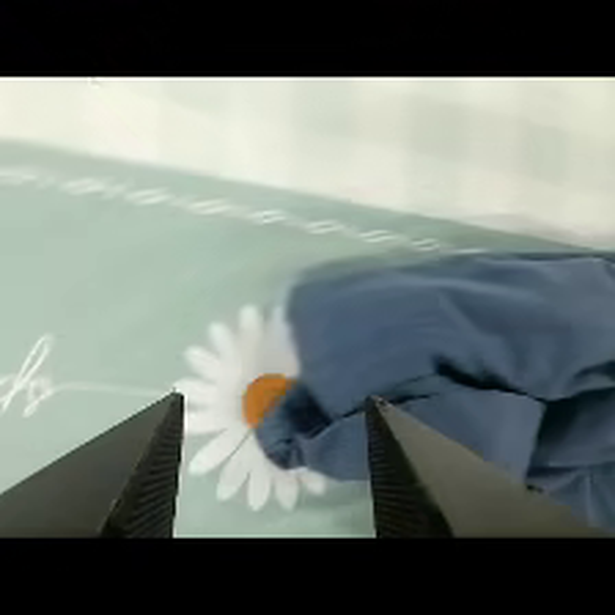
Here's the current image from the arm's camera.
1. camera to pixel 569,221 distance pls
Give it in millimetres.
~453 millimetres.
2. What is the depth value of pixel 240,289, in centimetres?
~38.4 centimetres.
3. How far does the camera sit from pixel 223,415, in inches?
~14.8 inches.
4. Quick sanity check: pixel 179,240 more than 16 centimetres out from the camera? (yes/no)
Yes.
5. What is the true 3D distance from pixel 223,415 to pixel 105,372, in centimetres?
~7.0 centimetres.
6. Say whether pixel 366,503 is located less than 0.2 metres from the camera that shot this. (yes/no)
No.
